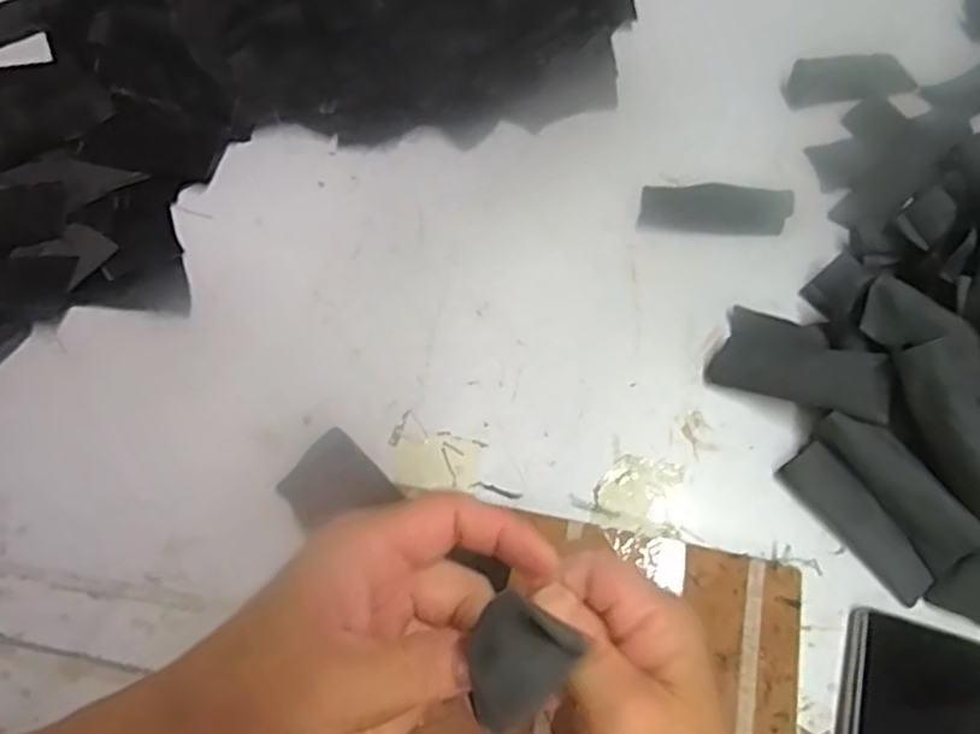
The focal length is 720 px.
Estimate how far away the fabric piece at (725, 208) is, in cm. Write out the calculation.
Edges: (640, 201), (792, 213)
Physical size ≈ 11.3 cm
Size in the image = √((792 − 640)² + (213 − 201)²) = 152 px
Depth = focal length × physical size ÷ size in the image = 720 × 11.3 ÷ 152 = 53.5 cm
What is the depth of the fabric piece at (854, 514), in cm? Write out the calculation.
Edges: (796, 456), (928, 589)
Physical size ≈ 11.4 cm
Size in the image = √((928 − 796)² + (589 − 456)²) = 187 px
Depth = focal length × physical size ÷ size in the image = 720 × 11.4 ÷ 187 = 43.9 cm
